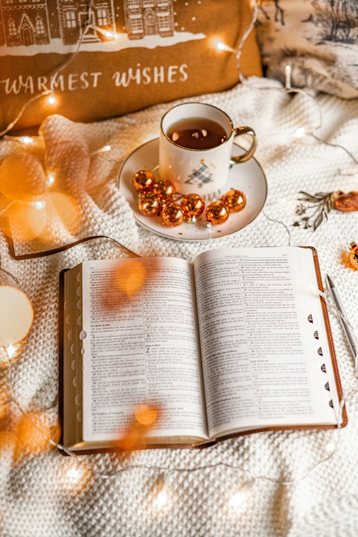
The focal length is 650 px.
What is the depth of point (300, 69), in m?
0.905
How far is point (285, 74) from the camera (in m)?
0.922
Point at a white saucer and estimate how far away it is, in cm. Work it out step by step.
Pixel: (198, 229)
Opposite edges: (118, 184), (264, 203)
Span in the image = √((264 - 118)² + (203 - 184)²) = 147 px
Physical span ≈ 18.8 cm
Distance = focal length × physical span / span in the image = 650 × 18.8 / 147 = 83.1 cm
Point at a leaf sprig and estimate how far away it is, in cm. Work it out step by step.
Pixel: (314, 209)
Opposite edges: (297, 225), (330, 192)
Span in the image = √((330 - 297)² + (225 - 192)²) = 47 px
Physical span ≈ 6.0 cm
Distance = focal length × physical span / span in the image = 650 × 6.0 / 47 = 83.0 cm
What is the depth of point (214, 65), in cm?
88.4
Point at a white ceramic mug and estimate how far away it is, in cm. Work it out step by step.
Pixel: (199, 160)
Opposite edges: (176, 190), (225, 113)
Span in the image = √((225 - 176)² + (190 - 113)²) = 91 px
Physical span ≈ 11.1 cm
Distance = focal length × physical span / span in the image = 650 × 11.1 / 91 = 79.3 cm
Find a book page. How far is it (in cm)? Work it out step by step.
Pixel: (263, 339)
Opposite edges: (246, 248), (278, 424)
Span in the image = √((278 - 246)² + (424 - 248)²) = 179 px
Physical span ≈ 19.7 cm
Distance = focal length × physical span / span in the image = 650 × 19.7 / 179 = 71.5 cm
